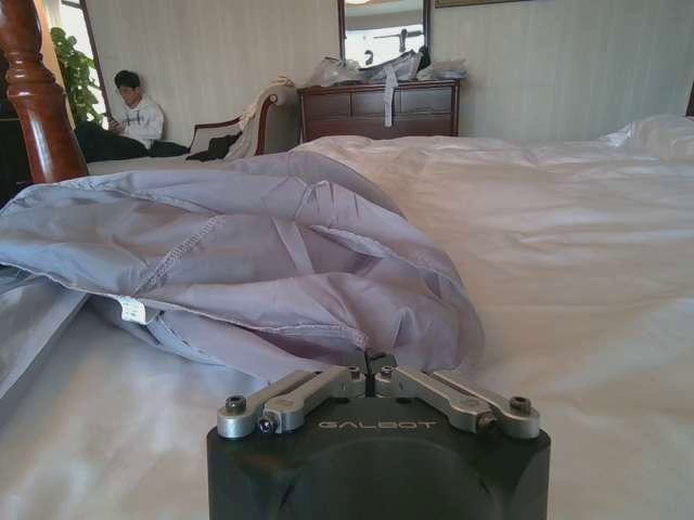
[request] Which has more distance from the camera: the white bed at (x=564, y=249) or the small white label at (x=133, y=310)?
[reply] the white bed
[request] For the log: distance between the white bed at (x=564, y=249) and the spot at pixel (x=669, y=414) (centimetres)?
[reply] 26.0 cm
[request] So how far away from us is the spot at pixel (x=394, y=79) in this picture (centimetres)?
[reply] 295.5 cm
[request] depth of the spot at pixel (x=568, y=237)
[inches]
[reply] 19.5 in
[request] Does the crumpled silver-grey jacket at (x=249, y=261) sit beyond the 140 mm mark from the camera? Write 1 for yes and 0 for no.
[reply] 1
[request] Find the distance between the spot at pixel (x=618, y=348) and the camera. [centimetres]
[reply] 28.5 cm
